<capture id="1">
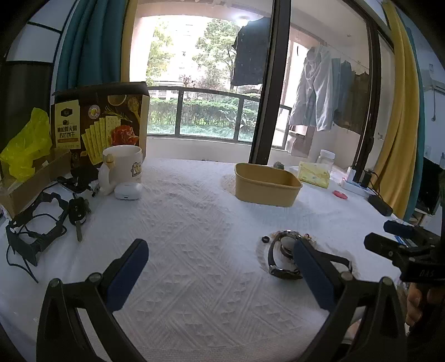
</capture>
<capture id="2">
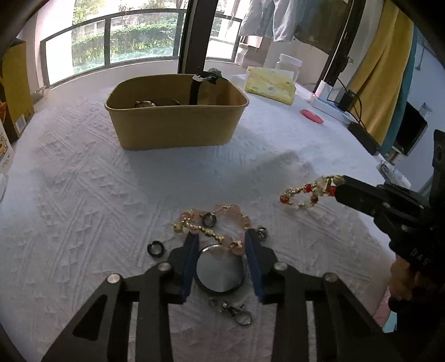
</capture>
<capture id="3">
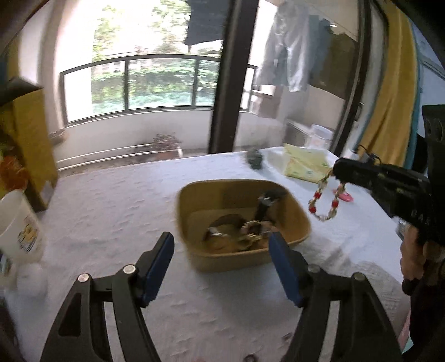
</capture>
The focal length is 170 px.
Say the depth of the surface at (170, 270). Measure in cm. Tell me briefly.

Looks like 18.3 cm.

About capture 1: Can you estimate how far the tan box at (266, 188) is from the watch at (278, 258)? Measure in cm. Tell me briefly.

Close to 15.7 cm.

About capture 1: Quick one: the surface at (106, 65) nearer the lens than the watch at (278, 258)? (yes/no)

no

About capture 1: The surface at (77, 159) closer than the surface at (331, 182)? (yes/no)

yes

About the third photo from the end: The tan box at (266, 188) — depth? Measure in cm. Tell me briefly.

I'd say 35.5 cm.

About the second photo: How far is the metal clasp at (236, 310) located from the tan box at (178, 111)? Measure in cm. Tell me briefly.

Roughly 17.3 cm.

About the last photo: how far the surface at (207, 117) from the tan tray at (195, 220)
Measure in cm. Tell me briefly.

Just about 179.7 cm.

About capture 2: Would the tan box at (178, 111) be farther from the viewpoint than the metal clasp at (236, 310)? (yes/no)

yes

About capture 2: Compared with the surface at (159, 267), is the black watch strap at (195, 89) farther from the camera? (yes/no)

yes

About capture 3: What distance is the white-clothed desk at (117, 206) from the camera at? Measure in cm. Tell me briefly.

Roughly 24.4 cm.

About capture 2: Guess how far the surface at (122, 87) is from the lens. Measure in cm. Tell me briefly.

17.2 cm from the camera.

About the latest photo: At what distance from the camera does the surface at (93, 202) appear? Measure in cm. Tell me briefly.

23.8 cm or so.

